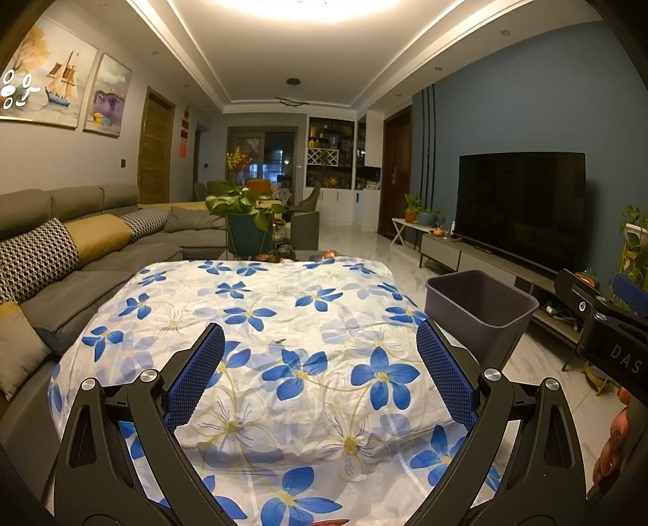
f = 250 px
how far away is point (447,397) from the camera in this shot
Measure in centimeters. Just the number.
7.9
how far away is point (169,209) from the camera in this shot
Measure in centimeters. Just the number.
210.6
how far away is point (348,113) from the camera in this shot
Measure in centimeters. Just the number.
461.9
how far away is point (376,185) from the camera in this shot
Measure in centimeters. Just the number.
467.8
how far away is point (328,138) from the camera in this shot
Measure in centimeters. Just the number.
480.7
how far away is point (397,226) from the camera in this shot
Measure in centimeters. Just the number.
353.1
